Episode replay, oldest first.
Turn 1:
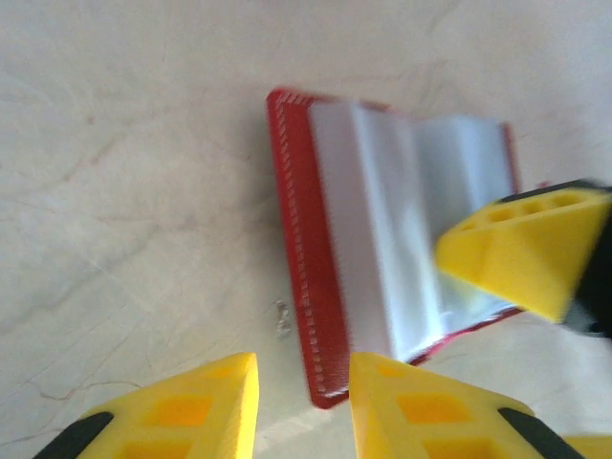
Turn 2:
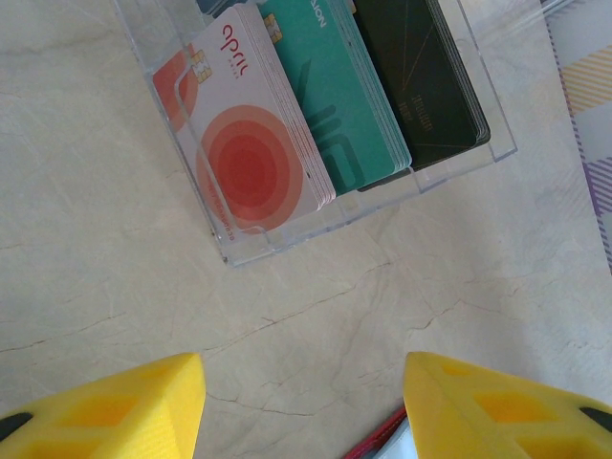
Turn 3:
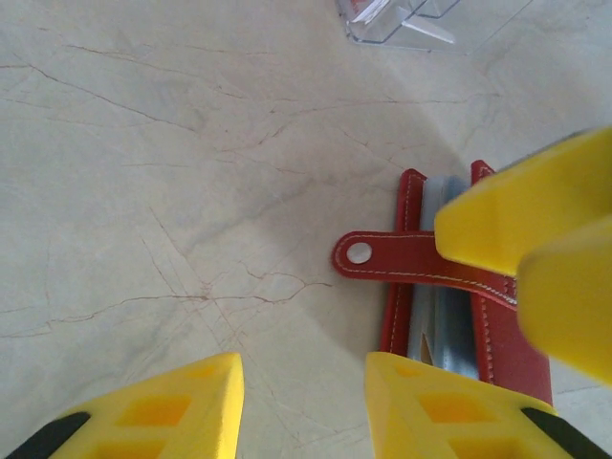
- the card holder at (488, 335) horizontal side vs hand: Right
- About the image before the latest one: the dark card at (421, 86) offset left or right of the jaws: Right by 0.048 m
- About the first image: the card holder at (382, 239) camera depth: 0.130 m
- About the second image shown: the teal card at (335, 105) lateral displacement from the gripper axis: Right by 0.014 m
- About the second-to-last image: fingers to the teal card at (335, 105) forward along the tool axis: 0.091 m
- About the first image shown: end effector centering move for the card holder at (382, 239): Right by 0.028 m, up by 0.012 m
